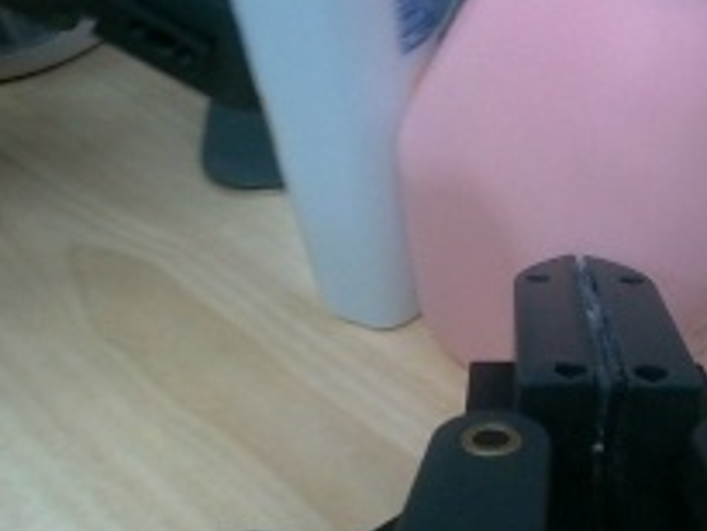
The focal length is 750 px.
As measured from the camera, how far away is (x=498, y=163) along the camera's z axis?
115 millimetres

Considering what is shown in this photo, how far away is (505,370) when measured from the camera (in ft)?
0.302

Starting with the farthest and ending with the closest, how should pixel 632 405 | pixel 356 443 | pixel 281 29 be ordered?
pixel 356 443
pixel 281 29
pixel 632 405

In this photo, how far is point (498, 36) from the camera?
0.104 meters

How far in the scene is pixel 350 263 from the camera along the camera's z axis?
17.4 cm

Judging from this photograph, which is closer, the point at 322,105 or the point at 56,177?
the point at 322,105

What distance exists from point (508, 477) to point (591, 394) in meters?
0.016

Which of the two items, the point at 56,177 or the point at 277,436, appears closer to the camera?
the point at 277,436

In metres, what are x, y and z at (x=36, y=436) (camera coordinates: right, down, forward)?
(-0.071, 0.039, 0.187)

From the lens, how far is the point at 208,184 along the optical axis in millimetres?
232

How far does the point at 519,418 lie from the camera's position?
0.075m

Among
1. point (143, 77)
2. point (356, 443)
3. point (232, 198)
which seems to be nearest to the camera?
point (356, 443)

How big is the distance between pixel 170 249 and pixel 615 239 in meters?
0.142

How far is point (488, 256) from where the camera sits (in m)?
0.135

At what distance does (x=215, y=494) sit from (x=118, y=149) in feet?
0.400

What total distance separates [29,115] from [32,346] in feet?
0.306

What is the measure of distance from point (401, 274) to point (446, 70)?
0.189 ft

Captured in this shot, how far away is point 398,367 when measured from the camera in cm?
18.4

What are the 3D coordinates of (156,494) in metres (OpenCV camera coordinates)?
(-0.042, 0.050, 0.173)

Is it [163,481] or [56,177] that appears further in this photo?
[56,177]

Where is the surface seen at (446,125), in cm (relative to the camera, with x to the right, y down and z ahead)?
(1.7, -2.5, 13.6)

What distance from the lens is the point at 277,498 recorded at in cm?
16.7
